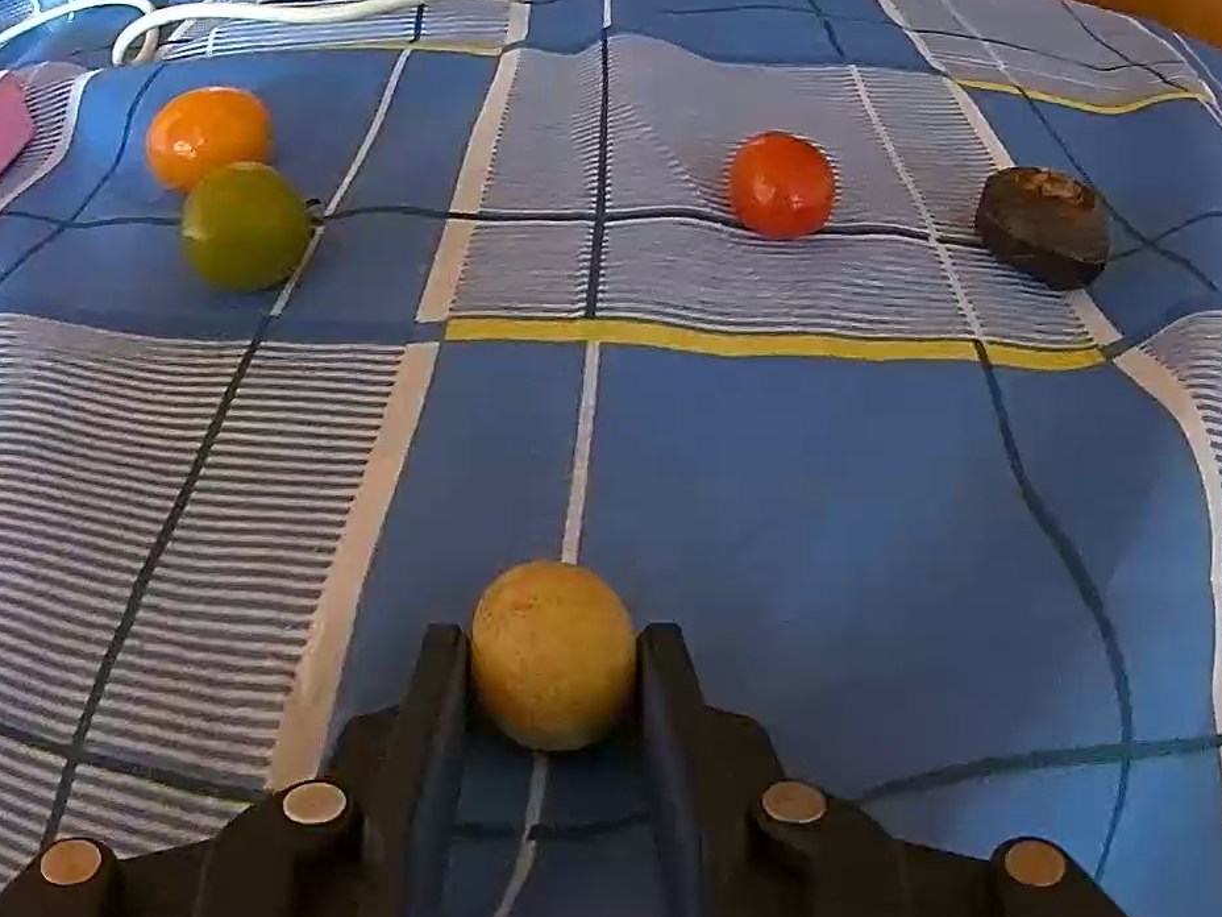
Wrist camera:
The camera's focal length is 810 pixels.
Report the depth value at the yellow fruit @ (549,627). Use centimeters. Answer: Along the camera's viewing axis, the yellow fruit @ (549,627) is 11.0 cm out.
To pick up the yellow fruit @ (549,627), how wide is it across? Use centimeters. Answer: The yellow fruit @ (549,627) is approximately 2.3 cm in width.
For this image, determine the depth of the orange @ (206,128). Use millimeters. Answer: Measured from the camera, the orange @ (206,128) is 216 mm away.
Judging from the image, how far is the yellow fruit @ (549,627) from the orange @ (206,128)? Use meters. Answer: Measured point to point, the yellow fruit @ (549,627) and the orange @ (206,128) are 0.189 m apart.
